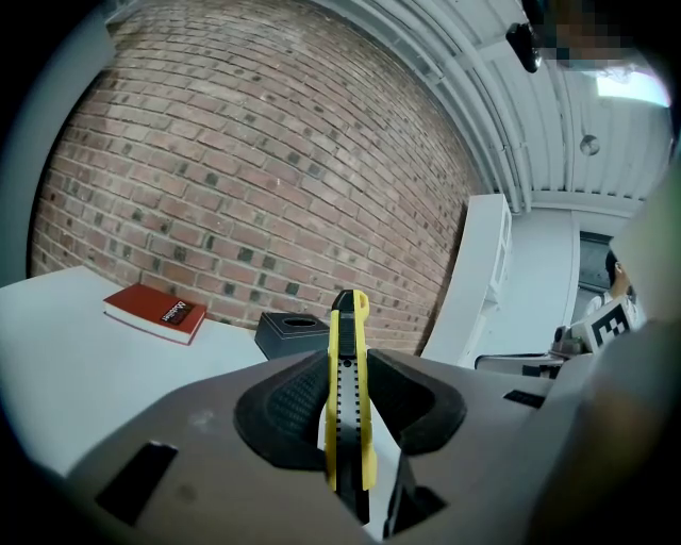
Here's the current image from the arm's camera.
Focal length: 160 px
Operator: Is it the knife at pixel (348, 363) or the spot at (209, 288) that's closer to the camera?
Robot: the knife at pixel (348, 363)
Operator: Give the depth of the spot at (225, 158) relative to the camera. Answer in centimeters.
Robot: 34.6 centimeters
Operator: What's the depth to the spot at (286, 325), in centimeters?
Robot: 40.2 centimeters
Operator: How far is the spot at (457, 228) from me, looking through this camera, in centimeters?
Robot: 101.0 centimeters
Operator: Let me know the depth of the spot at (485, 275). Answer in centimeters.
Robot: 76.4 centimeters
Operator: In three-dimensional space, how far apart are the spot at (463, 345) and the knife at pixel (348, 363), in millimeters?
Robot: 995 millimeters
